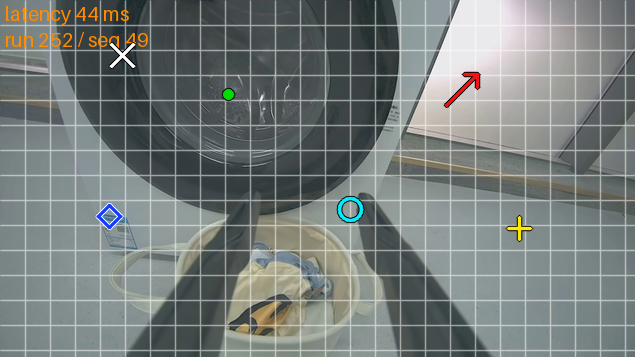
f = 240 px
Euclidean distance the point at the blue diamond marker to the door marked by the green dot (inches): 15.2
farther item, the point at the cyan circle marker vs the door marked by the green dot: point at the cyan circle marker
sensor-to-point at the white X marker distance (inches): 13.9
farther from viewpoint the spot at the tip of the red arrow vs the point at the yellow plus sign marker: spot at the tip of the red arrow
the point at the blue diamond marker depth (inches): 20.4
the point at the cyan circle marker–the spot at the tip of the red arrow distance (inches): 54.6
